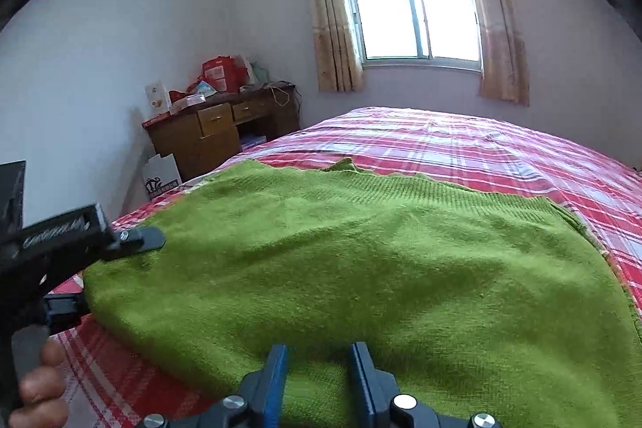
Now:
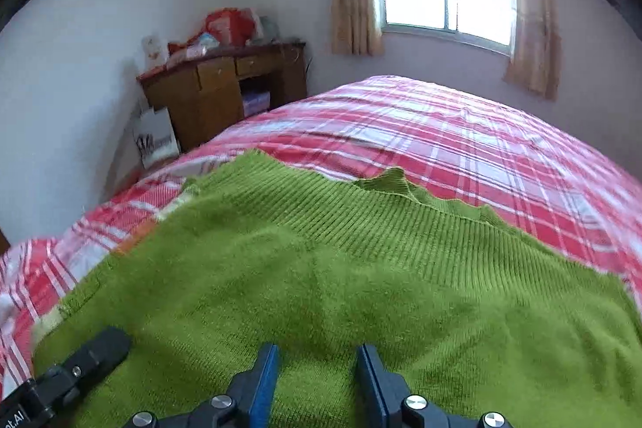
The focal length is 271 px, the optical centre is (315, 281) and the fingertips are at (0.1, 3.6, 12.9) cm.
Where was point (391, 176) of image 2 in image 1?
[343, 163]
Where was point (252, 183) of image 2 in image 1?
[247, 173]
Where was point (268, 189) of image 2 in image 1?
[257, 176]
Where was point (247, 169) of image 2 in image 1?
[244, 168]
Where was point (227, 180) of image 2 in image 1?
[230, 173]
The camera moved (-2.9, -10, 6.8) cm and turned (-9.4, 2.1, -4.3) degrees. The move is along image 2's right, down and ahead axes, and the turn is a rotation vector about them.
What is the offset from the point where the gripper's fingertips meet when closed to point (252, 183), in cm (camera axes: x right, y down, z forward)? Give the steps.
Same point in image 1: (247, 173)
Lens distortion: too large to triangulate
Depth ~ 19.7 cm
Right of the camera ~ -4.9 cm
Down from the camera ~ -7.6 cm
Offset = (right, down, depth) - fingertips = (-4.9, -7.6, 19.7) - (0.1, 3.6, 12.9) = (-5.0, -11.2, 6.8) cm
If I closed now, would that point be between the fingertips? no
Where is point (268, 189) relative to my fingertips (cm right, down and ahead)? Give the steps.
Same point in image 1: (257, 176)
Lens distortion: too large to triangulate
Depth ~ 19.3 cm
Right of the camera ~ -3.5 cm
Down from the camera ~ -6.9 cm
Offset = (right, down, depth) - fingertips = (-3.5, -6.9, 19.3) - (0.1, 3.6, 12.9) = (-3.6, -10.5, 6.4) cm
If I closed now, would that point be between the fingertips? no
